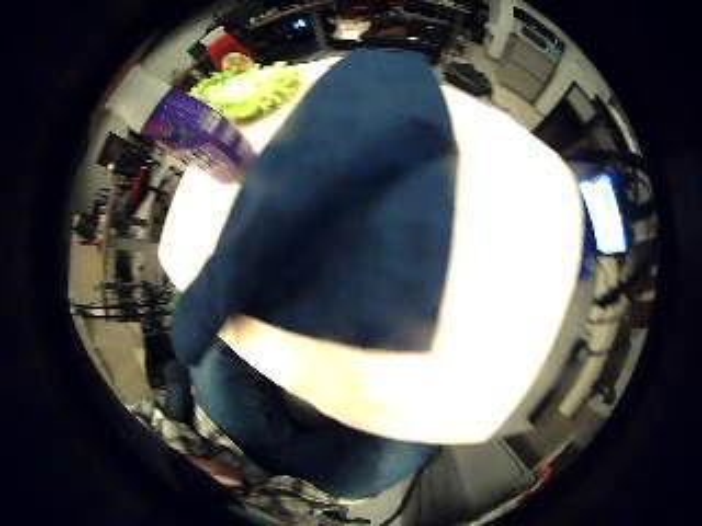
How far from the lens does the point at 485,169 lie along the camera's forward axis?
12.6 cm

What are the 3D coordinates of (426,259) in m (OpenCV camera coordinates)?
(0.054, 0.005, 0.121)

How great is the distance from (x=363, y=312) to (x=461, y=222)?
0.371 feet

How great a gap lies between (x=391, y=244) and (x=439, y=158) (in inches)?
3.47

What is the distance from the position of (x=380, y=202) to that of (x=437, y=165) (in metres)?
0.062

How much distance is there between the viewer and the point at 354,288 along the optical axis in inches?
4.86

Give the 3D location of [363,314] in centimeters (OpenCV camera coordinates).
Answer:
(0.5, 4.6, 12.1)

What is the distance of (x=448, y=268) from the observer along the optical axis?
0.122 m

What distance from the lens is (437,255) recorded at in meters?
0.121

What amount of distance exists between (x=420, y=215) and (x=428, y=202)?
14mm

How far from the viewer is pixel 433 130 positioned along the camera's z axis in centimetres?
10.7

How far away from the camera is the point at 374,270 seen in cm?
12.4

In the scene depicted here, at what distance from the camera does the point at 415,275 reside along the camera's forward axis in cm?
12.2

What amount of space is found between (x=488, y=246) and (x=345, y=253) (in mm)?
127

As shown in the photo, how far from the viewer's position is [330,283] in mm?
125

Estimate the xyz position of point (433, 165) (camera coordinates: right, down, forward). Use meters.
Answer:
(0.065, -0.075, 0.122)

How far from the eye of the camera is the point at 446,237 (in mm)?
121
